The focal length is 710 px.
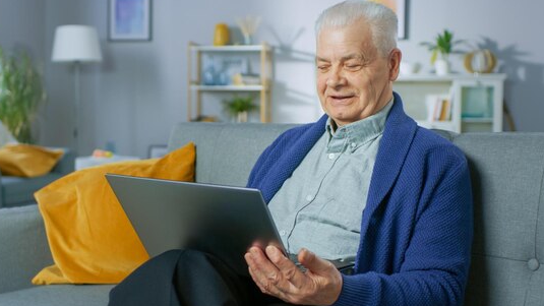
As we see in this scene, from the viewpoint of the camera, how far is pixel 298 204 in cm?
159

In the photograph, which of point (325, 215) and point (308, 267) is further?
point (325, 215)

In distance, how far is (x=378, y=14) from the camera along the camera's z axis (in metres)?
1.51

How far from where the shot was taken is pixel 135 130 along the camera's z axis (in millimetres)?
6500

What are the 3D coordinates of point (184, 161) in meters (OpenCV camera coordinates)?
(-0.25, 0.02, 2.06)

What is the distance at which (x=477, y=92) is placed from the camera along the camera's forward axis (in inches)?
221

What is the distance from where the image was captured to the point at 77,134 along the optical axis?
21.5ft

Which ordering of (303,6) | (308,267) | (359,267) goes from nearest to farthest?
1. (308,267)
2. (359,267)
3. (303,6)

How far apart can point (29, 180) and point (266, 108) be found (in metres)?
2.58

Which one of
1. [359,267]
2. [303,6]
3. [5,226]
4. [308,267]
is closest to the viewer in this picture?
[308,267]

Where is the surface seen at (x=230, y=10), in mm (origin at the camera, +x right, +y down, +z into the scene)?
(-373, -1273, 6324)

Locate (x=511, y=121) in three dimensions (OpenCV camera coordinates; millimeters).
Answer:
(1961, -258, 5834)

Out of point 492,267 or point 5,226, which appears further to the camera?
point 5,226

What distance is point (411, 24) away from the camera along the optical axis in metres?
6.01

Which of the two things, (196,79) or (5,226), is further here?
(196,79)

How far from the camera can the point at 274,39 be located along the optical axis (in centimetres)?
625

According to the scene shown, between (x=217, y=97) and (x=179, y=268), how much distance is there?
17.2ft

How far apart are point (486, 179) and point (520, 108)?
4752 millimetres

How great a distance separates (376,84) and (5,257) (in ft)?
3.38

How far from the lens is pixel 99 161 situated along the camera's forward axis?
4347mm

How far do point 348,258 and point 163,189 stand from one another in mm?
405

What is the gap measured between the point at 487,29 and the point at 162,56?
9.33 ft

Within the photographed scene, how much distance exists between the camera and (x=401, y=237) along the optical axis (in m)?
1.35
